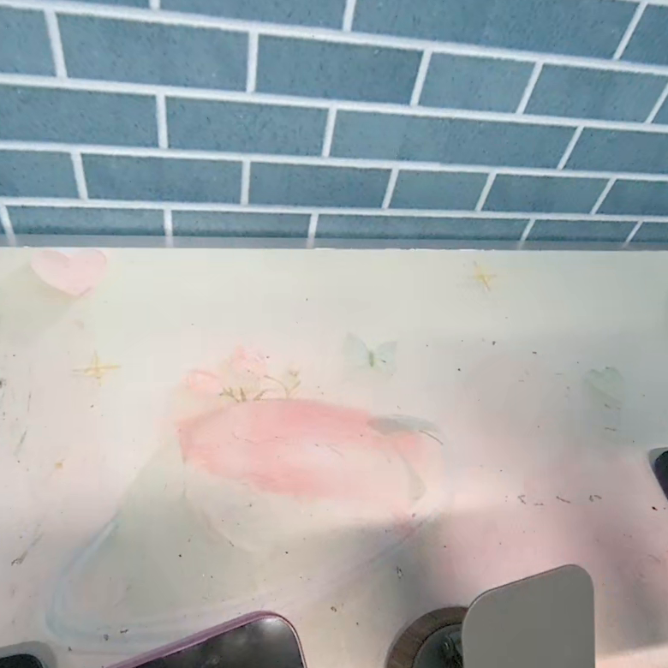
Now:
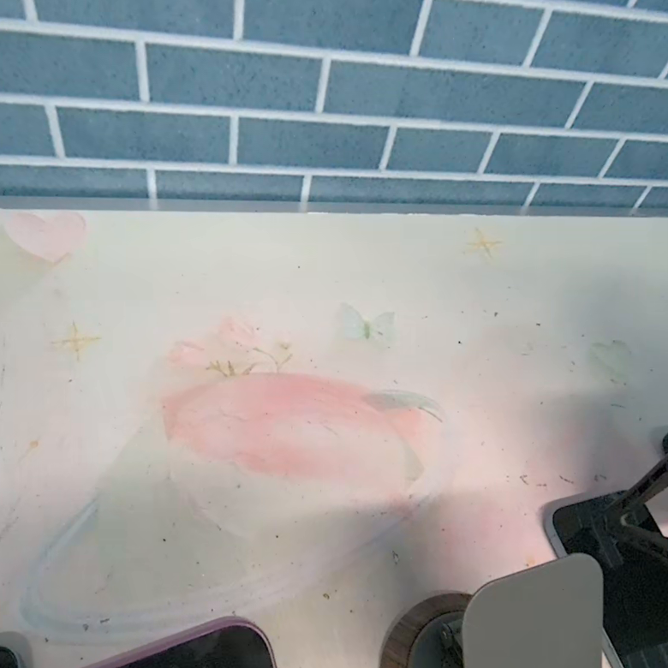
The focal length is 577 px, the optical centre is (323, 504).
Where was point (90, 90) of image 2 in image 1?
[113, 138]
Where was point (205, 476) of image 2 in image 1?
[218, 496]
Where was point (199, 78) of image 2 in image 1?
[214, 127]
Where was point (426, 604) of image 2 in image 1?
[429, 617]
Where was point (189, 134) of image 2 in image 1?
[204, 177]
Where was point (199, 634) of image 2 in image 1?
[231, 627]
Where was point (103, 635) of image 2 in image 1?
[122, 645]
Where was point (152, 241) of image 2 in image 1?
[168, 275]
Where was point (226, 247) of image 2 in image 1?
[238, 280]
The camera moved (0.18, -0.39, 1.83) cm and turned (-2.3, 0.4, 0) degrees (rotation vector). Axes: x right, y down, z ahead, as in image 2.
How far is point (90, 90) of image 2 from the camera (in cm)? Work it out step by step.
Match in image 1: (113, 138)
Lens distortion: small, but non-square pixels can throw off triangulation
Estimated depth ≈ 39.3 cm
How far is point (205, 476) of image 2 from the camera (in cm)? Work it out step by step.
Match in image 1: (218, 496)
Lens distortion: small
With the camera's turn undone = (218, 496) rotated by (2.3, -0.4, 0) degrees = (214, 473)
Shift in x = 214 - 205 = 9 px, too small to triangulate
Estimated depth ≈ 34.1 cm
